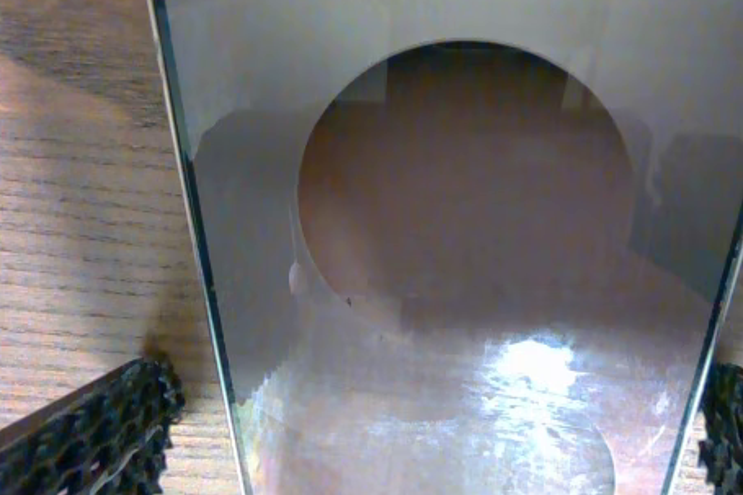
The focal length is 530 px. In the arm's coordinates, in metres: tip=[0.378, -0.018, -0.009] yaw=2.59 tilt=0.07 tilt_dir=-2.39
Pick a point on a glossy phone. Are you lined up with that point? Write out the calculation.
Glossy phone: at (462, 190)
Where the gripper would land: (444, 392)
Gap right in the picture ≈ 0.002 m
Gap up in the picture ≈ 0.040 m
Picture right, in the arm's axes = (cos(yaw), sin(yaw)) = (cos(2.59), sin(2.59)) = (-0.852, 0.524)
Picture up, in the arm's axes = (-sin(yaw), cos(yaw)) = (-0.524, -0.852)
Move = gap right · picture right + gap up · picture up = 0.002 · (-0.852, 0.524) + 0.040 · (-0.524, -0.852) = (-0.023, -0.033) m
Goal = tip + move = (0.378, -0.018) + (-0.023, -0.033) = (0.355, -0.051) m
Length of the move = √((-0.023)² + (-0.033)²) = 0.040 m
Lined up (within 0.02 m)? 0.040 ≥ 0.02, so no
